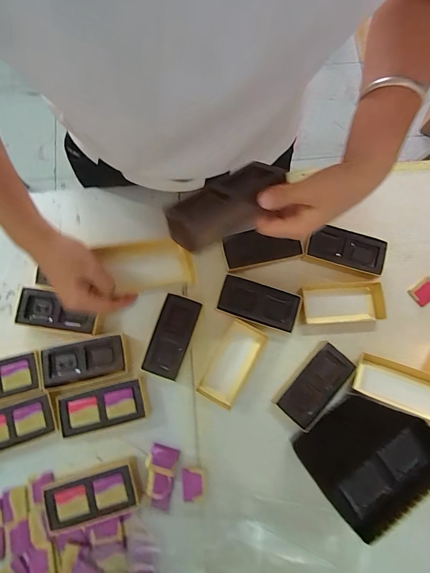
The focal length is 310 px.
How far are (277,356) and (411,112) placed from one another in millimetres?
323

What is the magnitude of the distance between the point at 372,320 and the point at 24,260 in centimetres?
54.0

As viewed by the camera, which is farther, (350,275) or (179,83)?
(350,275)

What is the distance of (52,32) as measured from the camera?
181 millimetres

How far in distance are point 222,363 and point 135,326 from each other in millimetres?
135

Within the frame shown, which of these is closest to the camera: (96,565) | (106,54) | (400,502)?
(106,54)

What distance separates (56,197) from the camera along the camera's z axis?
50.1cm

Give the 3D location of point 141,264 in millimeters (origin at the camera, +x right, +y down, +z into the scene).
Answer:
(-87, -26, 370)

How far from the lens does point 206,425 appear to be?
0.440m

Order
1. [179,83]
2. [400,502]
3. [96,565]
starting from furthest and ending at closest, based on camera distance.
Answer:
[96,565]
[400,502]
[179,83]

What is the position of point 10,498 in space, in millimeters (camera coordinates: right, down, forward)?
(-275, 284, 420)

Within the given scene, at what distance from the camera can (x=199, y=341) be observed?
0.469 metres

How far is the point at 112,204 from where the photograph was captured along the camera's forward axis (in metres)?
0.506

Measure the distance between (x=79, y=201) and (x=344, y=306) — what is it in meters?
0.454

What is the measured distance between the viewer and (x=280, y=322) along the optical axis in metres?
0.435

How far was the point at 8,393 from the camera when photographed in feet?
1.387

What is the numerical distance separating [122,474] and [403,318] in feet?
1.506

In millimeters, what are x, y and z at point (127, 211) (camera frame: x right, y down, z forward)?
(-141, -121, 506)

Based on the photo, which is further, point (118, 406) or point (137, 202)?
point (137, 202)

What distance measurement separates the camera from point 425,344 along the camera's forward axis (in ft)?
1.538

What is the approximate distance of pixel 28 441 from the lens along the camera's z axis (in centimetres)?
41.7

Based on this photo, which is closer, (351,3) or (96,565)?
(351,3)

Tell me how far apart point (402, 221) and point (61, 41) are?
0.517 m
